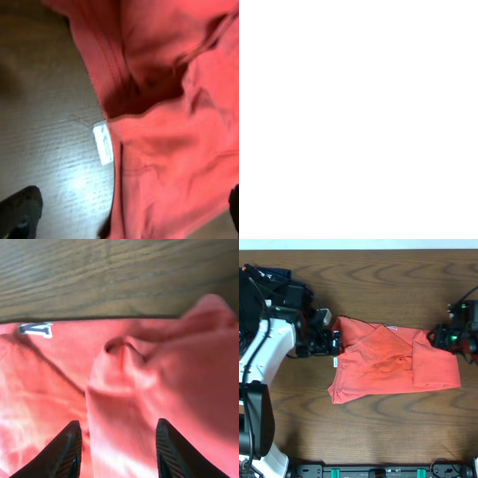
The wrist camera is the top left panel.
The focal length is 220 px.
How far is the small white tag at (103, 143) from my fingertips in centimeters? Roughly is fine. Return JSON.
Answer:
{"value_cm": 7}
